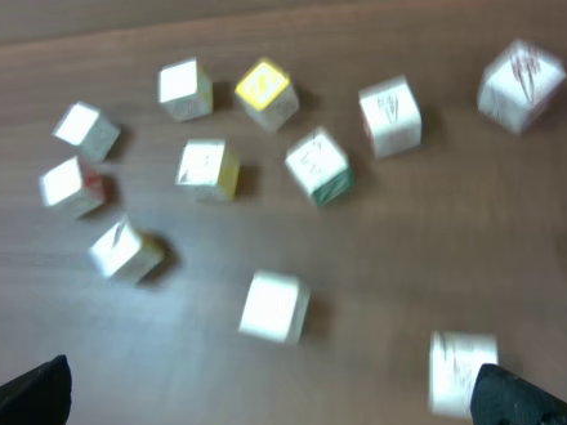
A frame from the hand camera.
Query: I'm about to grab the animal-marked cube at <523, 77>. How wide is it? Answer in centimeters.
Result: Approx. 3.9 centimetres
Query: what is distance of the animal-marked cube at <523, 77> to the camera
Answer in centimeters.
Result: Approx. 23.5 centimetres
